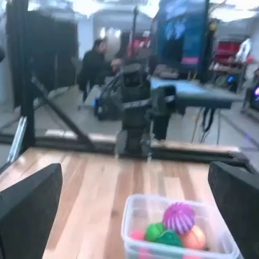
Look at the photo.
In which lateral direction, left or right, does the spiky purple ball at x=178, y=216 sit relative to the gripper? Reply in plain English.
From the hand's current position, the spiky purple ball at x=178, y=216 is to the right.
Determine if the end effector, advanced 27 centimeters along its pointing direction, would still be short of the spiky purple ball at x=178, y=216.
No
